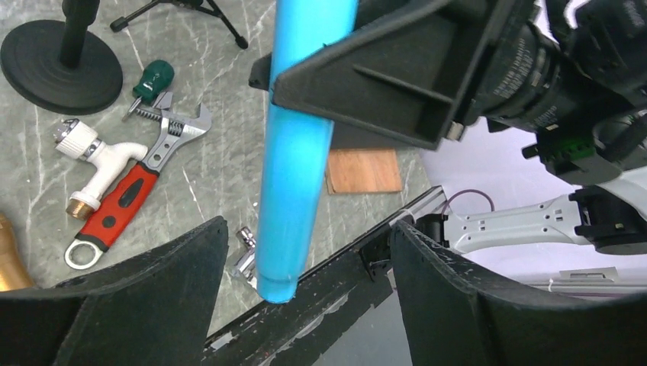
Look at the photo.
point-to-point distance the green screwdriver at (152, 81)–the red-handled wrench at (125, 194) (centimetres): 14.8
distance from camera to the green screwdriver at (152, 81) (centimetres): 41.5
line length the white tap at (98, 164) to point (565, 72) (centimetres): 42.9
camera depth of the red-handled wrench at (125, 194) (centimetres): 37.5
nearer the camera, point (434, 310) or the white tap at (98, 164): point (434, 310)
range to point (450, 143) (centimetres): 83.7
